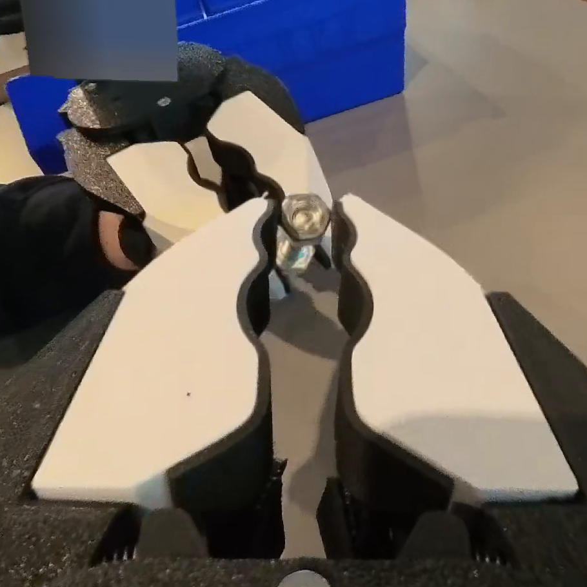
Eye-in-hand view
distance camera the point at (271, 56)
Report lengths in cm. 35.3 centimeters.
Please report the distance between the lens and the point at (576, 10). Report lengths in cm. 43.2 centimeters.
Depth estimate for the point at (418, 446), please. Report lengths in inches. 2.7 inches.
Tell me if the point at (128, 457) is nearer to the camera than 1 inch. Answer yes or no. No.
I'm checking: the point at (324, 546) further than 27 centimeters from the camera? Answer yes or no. No.
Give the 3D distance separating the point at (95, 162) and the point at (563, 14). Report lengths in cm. 43.7 centimeters.
